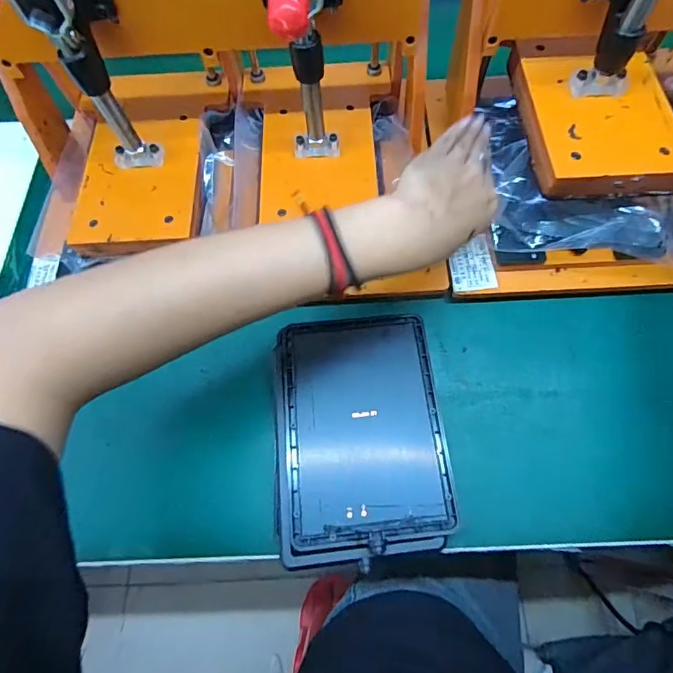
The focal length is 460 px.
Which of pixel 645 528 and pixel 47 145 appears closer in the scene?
pixel 645 528

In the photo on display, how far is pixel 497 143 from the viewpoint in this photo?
42.0cm

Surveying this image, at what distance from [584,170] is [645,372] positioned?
7.49 inches

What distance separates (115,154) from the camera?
15.73 inches

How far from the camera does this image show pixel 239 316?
255mm

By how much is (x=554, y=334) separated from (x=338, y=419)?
0.664ft

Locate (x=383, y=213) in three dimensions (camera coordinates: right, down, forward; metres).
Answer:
(0.029, -0.076, 0.273)

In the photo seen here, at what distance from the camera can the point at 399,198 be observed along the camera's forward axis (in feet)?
0.926

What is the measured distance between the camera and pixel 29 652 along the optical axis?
7.05 inches

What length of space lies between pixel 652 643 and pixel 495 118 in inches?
25.41

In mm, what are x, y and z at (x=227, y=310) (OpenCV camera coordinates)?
(-57, -15, 248)

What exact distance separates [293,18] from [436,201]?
139mm

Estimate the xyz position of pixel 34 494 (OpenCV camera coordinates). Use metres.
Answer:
(-0.118, 0.060, 0.196)

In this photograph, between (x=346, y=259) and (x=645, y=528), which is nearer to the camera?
(x=346, y=259)

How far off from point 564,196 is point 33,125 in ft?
1.459

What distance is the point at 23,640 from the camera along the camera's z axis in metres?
0.178

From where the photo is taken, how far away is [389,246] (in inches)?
10.70

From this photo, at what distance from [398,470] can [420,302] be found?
142 mm

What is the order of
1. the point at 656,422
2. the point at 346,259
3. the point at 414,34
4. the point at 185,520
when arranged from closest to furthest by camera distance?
1. the point at 346,259
2. the point at 414,34
3. the point at 656,422
4. the point at 185,520

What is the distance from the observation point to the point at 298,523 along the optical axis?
346mm

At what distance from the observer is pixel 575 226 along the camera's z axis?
1.208 feet

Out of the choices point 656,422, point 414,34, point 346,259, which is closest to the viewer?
point 346,259

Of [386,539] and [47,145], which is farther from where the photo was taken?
[47,145]
